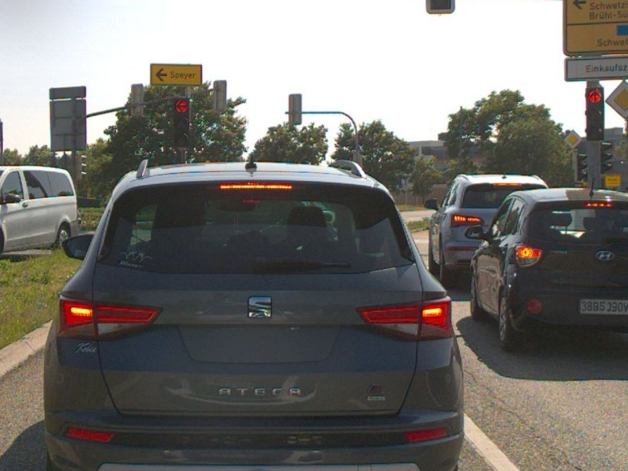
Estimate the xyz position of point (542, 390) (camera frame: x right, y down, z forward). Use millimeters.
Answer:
(1704, 1103, 8788)

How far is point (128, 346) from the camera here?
4.37 m

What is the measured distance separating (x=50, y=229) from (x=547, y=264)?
14.9 m

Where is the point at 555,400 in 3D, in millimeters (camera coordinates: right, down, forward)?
(1726, 1122, 8403)

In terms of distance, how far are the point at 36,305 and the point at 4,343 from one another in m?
2.61

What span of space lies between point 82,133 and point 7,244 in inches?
1216

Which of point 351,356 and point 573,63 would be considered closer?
point 351,356

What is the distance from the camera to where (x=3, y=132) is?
44.9 metres

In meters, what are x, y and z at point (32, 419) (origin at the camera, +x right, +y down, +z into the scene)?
(-1.81, 1.13, 7.23)

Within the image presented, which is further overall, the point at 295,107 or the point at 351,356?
the point at 295,107

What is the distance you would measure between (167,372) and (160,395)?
0.09 metres

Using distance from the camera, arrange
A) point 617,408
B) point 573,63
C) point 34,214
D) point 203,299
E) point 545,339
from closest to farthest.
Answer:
point 203,299 < point 617,408 < point 545,339 < point 34,214 < point 573,63

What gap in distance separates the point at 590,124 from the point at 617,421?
119 ft

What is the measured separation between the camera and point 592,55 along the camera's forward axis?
25.4 meters

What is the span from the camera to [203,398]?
169 inches

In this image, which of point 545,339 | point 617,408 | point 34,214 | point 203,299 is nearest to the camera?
point 203,299

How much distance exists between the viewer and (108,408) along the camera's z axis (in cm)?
449

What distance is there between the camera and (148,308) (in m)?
4.30

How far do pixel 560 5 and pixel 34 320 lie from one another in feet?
56.7

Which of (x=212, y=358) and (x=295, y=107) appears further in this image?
(x=295, y=107)

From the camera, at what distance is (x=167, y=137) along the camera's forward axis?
66.6 m

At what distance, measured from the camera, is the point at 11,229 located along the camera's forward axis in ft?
71.1

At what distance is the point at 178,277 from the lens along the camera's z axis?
4440 millimetres
